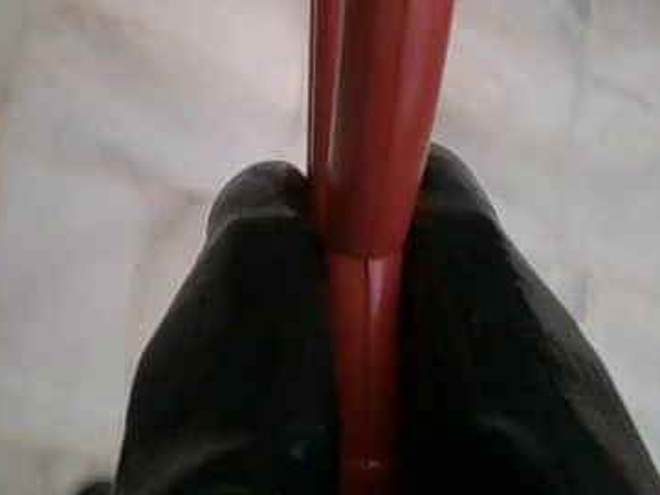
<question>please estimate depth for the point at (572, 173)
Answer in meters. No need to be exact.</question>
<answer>The camera is 0.79 m from the point at (572, 173).</answer>
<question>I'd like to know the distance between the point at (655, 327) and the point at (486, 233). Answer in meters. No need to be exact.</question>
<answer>Just about 0.80 m.</answer>
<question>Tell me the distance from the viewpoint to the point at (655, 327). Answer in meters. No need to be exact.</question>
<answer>The camera is 0.80 m from the point at (655, 327).</answer>
